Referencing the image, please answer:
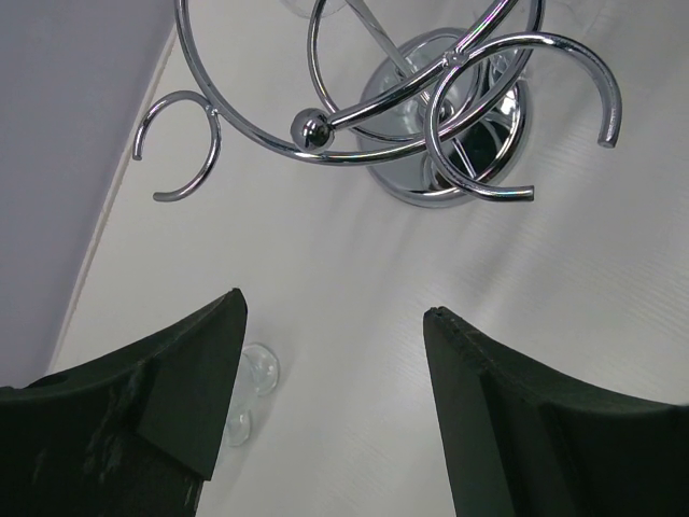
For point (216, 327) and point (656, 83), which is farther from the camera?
point (656, 83)

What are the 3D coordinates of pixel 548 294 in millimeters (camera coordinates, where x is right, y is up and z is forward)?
(160, -24, 333)

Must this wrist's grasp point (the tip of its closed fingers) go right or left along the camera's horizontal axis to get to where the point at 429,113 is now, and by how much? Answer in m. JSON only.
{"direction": "right", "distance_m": 0.028}

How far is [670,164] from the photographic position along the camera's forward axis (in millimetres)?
300

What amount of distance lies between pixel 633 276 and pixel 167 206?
0.468 metres

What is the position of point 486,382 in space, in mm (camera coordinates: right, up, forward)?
(28, -24, 84)

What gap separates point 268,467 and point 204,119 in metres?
0.385

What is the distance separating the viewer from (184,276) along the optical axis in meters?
0.483

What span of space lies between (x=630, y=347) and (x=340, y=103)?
0.319m

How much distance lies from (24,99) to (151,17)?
0.163 metres

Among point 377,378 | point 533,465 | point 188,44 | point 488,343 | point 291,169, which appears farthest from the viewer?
point 291,169

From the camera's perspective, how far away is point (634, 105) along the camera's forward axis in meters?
0.308

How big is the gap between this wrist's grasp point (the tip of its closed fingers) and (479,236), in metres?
0.239

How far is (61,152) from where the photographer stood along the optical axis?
46.6 centimetres

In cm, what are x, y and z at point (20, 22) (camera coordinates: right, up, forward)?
(-29.5, 21.9, 37.9)

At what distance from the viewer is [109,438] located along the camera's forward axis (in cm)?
6.5

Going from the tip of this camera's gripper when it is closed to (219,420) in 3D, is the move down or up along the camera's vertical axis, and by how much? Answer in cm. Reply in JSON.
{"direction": "down", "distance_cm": 2.7}

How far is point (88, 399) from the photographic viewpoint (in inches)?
2.54

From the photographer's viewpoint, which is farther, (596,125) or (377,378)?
(377,378)

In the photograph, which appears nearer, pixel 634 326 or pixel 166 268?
pixel 634 326

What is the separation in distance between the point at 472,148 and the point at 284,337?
25.2cm

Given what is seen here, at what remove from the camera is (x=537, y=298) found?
33.6 centimetres

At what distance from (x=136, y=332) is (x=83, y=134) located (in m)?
0.239

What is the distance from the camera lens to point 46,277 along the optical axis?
0.528 meters

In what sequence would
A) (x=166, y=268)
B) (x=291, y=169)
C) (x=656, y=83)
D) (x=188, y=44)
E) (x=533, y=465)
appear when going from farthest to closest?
(x=166, y=268), (x=291, y=169), (x=656, y=83), (x=188, y=44), (x=533, y=465)

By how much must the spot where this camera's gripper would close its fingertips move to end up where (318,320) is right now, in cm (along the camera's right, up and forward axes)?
(-2.2, -3.7, 26.5)

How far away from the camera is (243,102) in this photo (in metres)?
0.448
